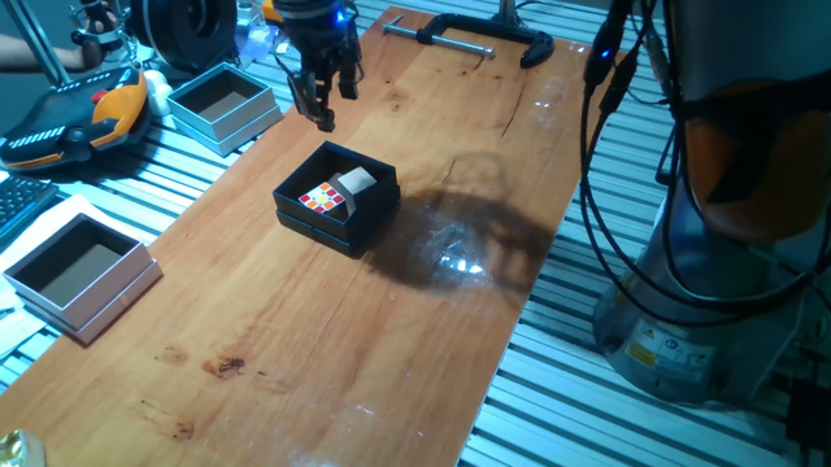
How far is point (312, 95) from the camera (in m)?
0.738
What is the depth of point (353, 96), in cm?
85.2
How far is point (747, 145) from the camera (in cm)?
46.3
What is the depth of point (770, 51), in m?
0.436
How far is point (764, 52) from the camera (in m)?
0.438
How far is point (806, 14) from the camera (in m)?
0.421
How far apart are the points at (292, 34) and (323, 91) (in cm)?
8.0
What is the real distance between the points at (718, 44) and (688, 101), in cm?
5.2
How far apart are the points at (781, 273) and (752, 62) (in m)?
0.186
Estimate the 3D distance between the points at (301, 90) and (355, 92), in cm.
12.9
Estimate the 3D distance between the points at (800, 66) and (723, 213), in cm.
12.4
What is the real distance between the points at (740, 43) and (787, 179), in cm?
11.0
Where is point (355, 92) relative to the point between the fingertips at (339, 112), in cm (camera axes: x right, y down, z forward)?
2.1, -3.0, 1.2
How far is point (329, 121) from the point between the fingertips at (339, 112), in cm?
4.7
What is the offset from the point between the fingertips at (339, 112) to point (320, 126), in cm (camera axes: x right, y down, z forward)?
-2.2, 2.6, -3.5
